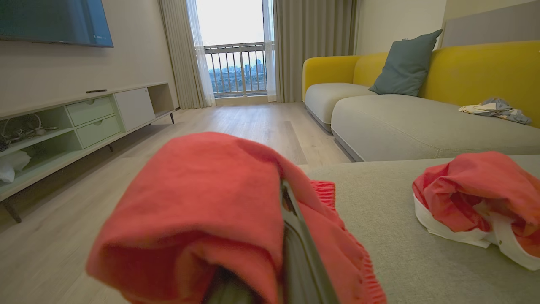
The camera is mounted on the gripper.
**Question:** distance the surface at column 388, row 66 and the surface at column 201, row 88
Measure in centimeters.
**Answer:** 299.4 cm

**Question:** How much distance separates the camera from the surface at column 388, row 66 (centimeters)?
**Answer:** 165.2 cm

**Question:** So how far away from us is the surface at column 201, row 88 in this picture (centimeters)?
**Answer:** 370.2 cm

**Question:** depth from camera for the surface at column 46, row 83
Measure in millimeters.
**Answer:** 1461 mm

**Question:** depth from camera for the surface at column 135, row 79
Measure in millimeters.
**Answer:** 2522 mm

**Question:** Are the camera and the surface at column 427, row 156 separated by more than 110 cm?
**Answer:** no

